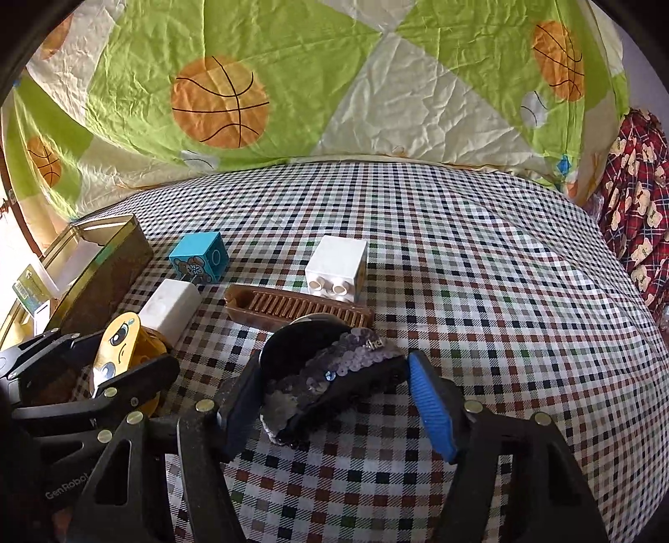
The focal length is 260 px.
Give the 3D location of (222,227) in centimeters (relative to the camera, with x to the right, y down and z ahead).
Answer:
(-12.5, -6.5, 25.4)

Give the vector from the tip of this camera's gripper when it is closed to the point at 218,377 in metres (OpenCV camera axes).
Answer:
(-0.073, 0.018, 0.007)

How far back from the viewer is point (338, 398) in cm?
9.7

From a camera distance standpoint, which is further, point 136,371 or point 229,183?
point 229,183

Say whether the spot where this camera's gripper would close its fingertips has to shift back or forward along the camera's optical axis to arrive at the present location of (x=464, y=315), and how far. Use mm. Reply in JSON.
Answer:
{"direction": "forward", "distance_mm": 32}

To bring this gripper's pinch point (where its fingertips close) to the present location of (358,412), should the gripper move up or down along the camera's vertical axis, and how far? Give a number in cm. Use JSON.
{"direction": "down", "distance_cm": 2.8}

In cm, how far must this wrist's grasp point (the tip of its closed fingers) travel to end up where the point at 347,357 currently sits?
2.3

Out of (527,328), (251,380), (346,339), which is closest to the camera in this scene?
(251,380)

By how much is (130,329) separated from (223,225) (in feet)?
0.562

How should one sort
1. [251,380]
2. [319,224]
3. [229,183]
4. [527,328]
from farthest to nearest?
[229,183] → [319,224] → [527,328] → [251,380]

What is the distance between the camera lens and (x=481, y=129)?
287mm

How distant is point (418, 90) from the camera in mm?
260

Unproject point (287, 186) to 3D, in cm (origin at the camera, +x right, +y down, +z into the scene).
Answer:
(-6.5, -12.9, 30.7)

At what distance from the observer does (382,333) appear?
15.6 cm

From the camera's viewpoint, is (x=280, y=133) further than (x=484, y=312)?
Yes

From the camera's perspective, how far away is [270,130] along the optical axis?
12.00 inches

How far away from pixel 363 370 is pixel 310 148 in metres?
0.335

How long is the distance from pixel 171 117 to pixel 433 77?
0.383m

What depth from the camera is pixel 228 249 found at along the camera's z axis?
0.225 meters

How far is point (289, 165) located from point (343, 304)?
0.302 metres

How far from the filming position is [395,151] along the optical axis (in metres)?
0.336

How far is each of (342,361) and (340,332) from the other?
0.013 m

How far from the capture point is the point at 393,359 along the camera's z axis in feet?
0.355

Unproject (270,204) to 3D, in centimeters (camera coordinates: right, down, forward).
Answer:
(-7.8, -9.7, 28.1)

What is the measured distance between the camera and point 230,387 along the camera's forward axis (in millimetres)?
83

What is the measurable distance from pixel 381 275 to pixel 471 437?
0.472 feet

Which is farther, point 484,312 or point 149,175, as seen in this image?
point 149,175
